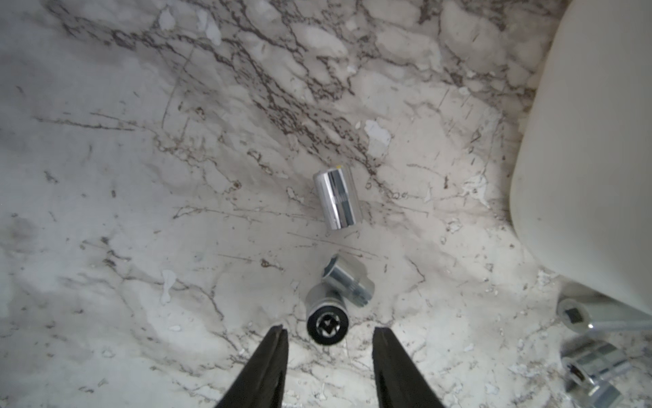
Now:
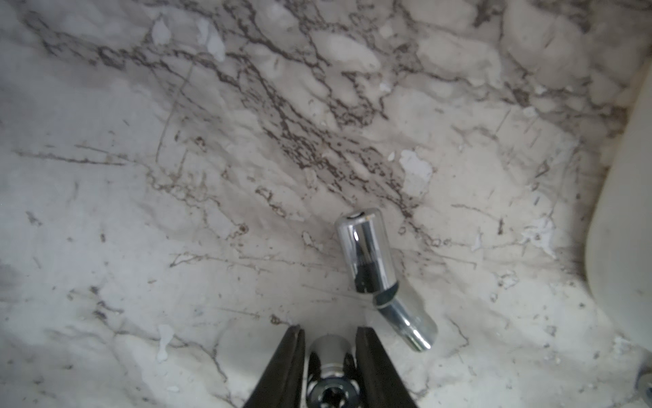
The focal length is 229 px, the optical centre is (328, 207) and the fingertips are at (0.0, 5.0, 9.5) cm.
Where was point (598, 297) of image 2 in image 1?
[522, 239]
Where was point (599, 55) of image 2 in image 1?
[513, 49]
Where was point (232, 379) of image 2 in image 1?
[227, 318]
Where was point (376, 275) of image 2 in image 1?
[347, 212]
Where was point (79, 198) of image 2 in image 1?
[93, 159]
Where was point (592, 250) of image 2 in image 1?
[513, 198]
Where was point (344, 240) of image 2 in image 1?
[320, 187]
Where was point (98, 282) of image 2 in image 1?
[108, 233]
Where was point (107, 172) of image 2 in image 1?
[118, 137]
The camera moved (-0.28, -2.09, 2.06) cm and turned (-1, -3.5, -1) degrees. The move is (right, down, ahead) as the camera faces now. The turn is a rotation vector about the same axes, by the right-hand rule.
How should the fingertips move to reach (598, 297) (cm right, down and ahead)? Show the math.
Match in image 1: (522, 239)
Lens distortion: small
Corrected for the turn = (522, 239) rotated by (1, 3.5, 1) degrees = (546, 240)
Parallax in y = 240 - 297 = -57 px
Pixels from centre = 240 - 207 = 33 px
Depth = (focal length * move down - pixels from centre * move ahead) / parallax = (229 * (-2.09) - 33 * 2.06) / (-57) = (-478.61 - 67.98) / (-57) = -546.59 / (-57) = 9.6 cm
Right of the camera ≈ 11.4 cm
Down from the camera ≈ 3.5 cm
Offset = (right, down, depth) - fingertips = (11.4, 3.5, 9.6) - (0.0, 5.0, 9.5) = (11.4, -1.5, 0.1) cm
Between the fingers? no
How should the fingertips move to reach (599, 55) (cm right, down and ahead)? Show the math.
Match in image 1: (513, 49)
Lens distortion: small
Corrected for the turn = (513, 49) rotated by (1, 3.5, 1) degrees = (543, 38)
Parallax in x = 543 - 599 = -56 px
Pixels from centre = 543 - 328 = 215 px
Depth = (focal length * move right - pixels from centre * move ahead) / parallax = (229 * (-0.28) - 215 * 2.06) / (-56) = (-64.12 - 442.9) / (-56) = -507.02 / (-56) = 9.1 cm
Right of the camera ≈ 10.9 cm
Down from the camera ≈ -5.7 cm
Offset = (right, down, depth) - fingertips = (10.9, -5.7, 9.1) - (0.0, 5.0, 9.5) = (10.9, -10.7, -0.4) cm
Between the fingers? no
